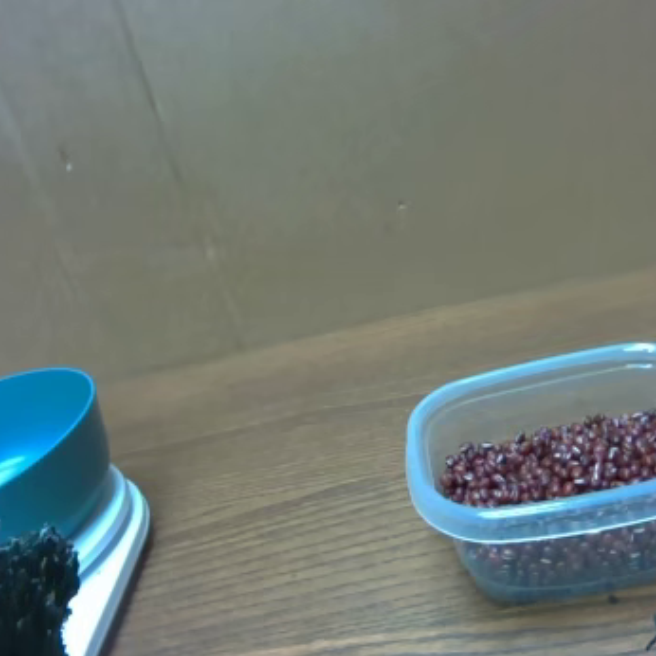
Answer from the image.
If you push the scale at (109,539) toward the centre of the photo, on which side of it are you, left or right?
left
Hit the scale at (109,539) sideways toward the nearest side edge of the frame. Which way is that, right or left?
left
